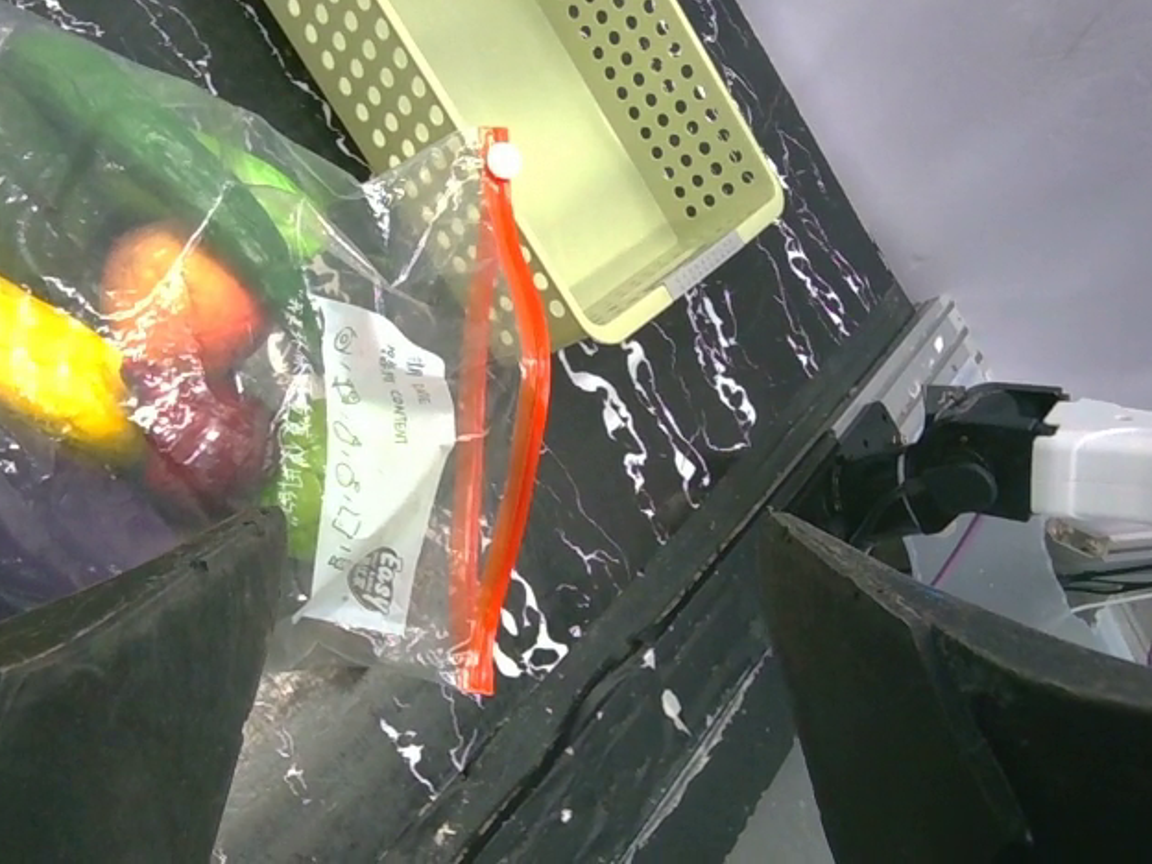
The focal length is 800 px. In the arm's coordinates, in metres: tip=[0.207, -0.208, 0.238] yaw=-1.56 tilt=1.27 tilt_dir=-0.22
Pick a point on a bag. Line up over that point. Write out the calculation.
Bag: pixel (122, 329)
Going straight down, the gripper lands at: (202, 612)
Offset right in the image ≈ -0.053 m
Offset up in the image ≈ 0.089 m
Image right, in the arm's axes = (cos(yaw), sin(yaw)) = (cos(-1.56), sin(-1.56)) = (0.011, -1.000)
Image up, in the arm's axes = (-sin(yaw), cos(yaw)) = (1.000, 0.011)
Move = offset right × image right + offset up × image up = -0.053 × (0.011, -1.000) + 0.089 × (1.000, 0.011) = (0.088, 0.054) m
Goal = tip + move = (0.207, -0.208) + (0.088, 0.054) = (0.295, -0.154) m
Distance to move = √(0.088² + 0.054²) = 0.103 m
Lined up to begin with (within 0.02 m)? 0.103 ≥ 0.02, so no
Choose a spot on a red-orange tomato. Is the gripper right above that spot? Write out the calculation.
Red-orange tomato: pixel (183, 311)
Going straight down, the gripper lands at: (202, 612)
Offset right in the image ≈ -0.035 m
Offset up in the image ≈ 0.099 m
Image right, in the arm's axes = (cos(yaw), sin(yaw)) = (cos(-1.56), sin(-1.56)) = (0.011, -1.000)
Image up, in the arm's axes = (-sin(yaw), cos(yaw)) = (1.000, 0.011)
Move = offset right × image right + offset up × image up = -0.035 × (0.011, -1.000) + 0.099 × (1.000, 0.011) = (0.099, 0.036) m
Goal = tip + move = (0.207, -0.208) + (0.099, 0.036) = (0.306, -0.172) m
Distance to move = √(0.099² + 0.036²) = 0.105 m
Lined up (within 0.02 m)? 0.105 ≥ 0.02, so no
